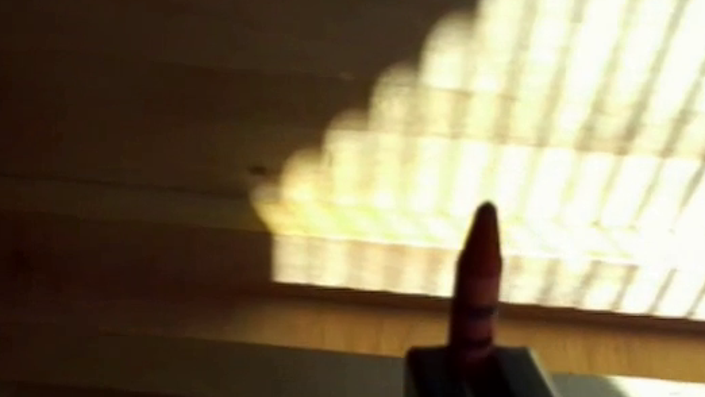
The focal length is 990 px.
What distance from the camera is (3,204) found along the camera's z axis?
15.54 inches

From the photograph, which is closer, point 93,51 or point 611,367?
point 93,51

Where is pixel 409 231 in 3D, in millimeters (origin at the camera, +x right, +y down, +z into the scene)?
(22, 14, 397)

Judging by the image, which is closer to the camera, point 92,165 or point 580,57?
point 580,57

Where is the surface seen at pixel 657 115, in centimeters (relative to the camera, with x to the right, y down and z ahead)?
(10.8, -2.9, 36.3)

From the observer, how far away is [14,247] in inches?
16.06

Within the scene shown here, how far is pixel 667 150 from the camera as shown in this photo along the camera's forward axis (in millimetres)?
374

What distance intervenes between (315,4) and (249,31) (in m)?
0.03

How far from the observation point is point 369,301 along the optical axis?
0.41 meters

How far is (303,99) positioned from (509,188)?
8.9 cm

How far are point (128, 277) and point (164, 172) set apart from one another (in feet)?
0.17

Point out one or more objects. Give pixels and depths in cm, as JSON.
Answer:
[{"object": "red crayon", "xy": [477, 268], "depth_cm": 15.9}]

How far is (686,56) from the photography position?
344 mm

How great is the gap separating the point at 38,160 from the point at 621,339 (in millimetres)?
249

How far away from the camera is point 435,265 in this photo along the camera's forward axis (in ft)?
1.31

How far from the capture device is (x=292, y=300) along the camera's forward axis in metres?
0.41

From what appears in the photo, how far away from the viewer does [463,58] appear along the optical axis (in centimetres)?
34.9
